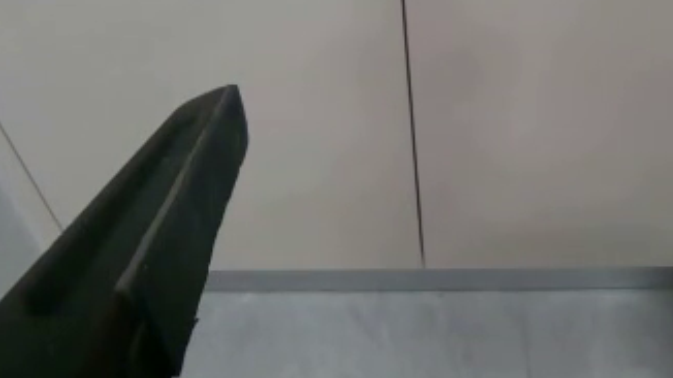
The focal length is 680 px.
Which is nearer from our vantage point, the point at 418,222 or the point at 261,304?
the point at 418,222

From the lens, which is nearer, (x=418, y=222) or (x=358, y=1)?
(x=358, y=1)

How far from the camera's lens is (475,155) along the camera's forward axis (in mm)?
677

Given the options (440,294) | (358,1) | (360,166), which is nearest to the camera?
(358,1)

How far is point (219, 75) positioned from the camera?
64.2cm

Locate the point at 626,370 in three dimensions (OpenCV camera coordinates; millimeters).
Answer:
(361, 228, 805)

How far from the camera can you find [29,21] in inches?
24.73

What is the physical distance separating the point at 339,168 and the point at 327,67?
130 millimetres

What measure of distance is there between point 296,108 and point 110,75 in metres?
0.173

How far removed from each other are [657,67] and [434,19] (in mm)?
210

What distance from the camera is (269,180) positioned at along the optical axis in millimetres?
737

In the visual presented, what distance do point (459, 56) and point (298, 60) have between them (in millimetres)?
147

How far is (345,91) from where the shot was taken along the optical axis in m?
0.639

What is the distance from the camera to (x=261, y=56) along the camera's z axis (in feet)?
2.039

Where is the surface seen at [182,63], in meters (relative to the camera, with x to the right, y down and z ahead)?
(-0.138, -0.118, 0.639)

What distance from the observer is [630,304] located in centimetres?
87.2

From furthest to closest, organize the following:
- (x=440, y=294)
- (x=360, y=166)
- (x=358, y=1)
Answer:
(x=440, y=294), (x=360, y=166), (x=358, y=1)

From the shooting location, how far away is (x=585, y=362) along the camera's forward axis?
82.3 centimetres

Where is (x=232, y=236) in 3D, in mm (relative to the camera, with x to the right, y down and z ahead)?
(-116, 52, 807)

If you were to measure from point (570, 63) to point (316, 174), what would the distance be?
29.0cm

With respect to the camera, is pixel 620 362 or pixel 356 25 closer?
pixel 356 25

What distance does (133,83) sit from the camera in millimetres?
663

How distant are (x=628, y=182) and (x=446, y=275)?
1.042ft
